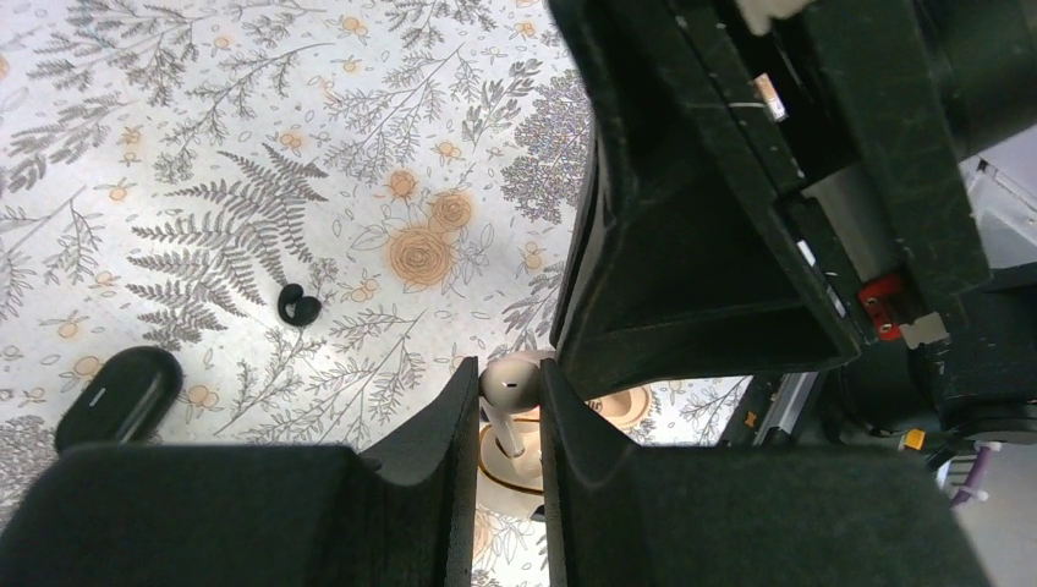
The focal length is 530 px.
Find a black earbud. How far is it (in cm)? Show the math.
Pixel: (307, 305)
Endpoints: (280, 295), (315, 319)
Size in pixels = √((315 - 280)² + (319 - 295)²) = 42 px
True size ≈ 2.6 cm
Distance from the camera = focal length × true size / size in pixels = 530 × 2.6 / 42 = 32.8 cm
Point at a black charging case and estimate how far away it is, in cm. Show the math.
Pixel: (124, 402)
Endpoints: (90, 384), (152, 432)
Size in pixels = √((152 - 90)² + (432 - 384)²) = 78 px
True size ≈ 3.9 cm
Distance from the camera = focal length × true size / size in pixels = 530 × 3.9 / 78 = 26.5 cm
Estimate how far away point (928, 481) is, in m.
0.033
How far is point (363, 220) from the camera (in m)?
0.353
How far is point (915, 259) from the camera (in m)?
0.086
